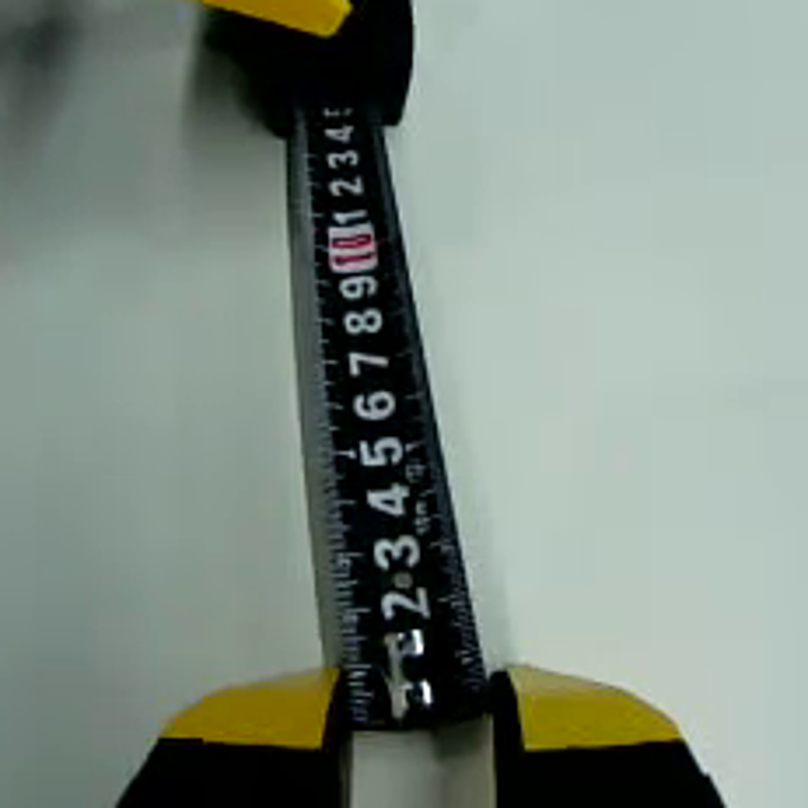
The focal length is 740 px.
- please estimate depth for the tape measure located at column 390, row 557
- 125 millimeters
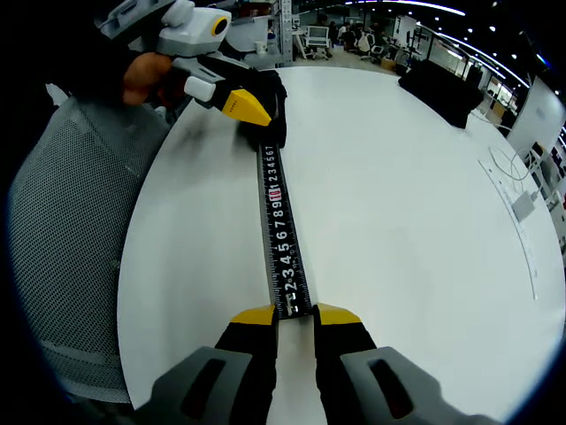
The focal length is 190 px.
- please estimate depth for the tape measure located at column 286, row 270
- 128 millimeters
